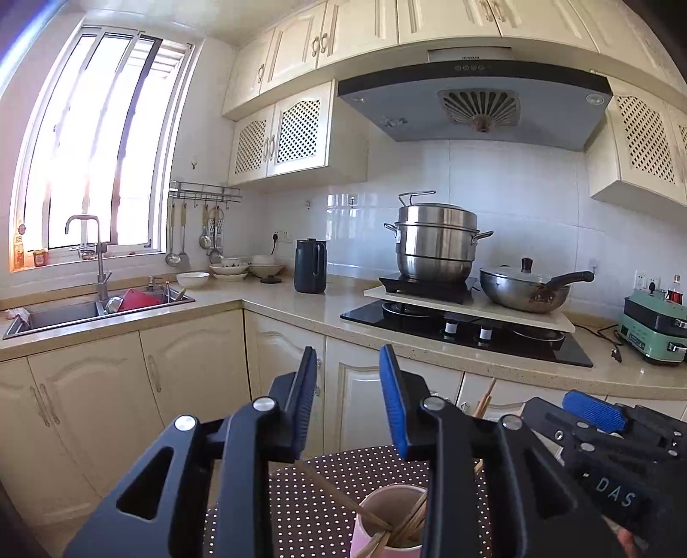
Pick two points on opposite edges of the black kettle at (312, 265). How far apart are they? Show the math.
True size ≈ 13.7 cm
Endpoints: (294, 265), (326, 266)
Size in the image = √((326 − 294)² + (266 − 265)²) = 32 px
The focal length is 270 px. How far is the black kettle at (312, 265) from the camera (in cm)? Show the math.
Distance = focal length × true size ÷ size in the image = 270 × 13.7 ÷ 32 = 115.6 cm
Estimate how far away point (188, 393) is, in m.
0.79
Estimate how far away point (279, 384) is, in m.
0.10
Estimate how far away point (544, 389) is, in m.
0.45
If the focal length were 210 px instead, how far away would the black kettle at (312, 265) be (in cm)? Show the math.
Distance = focal length × true size ÷ size in the image = 210 × 13.7 ÷ 32 = 89.9 cm
